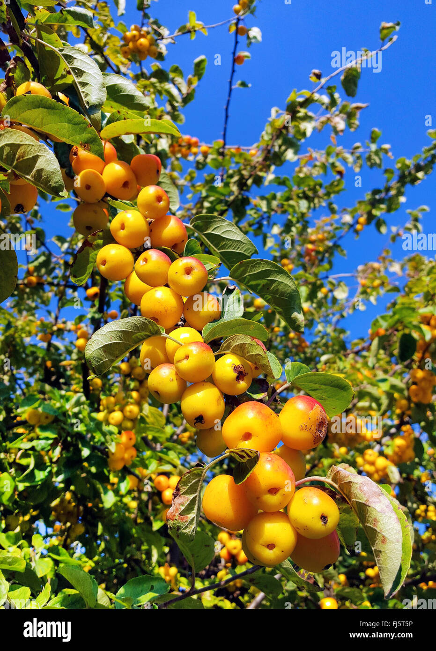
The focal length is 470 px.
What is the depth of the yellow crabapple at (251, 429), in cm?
19.9
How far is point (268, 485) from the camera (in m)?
0.189
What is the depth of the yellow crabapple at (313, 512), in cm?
18.9
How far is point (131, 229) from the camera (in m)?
0.258
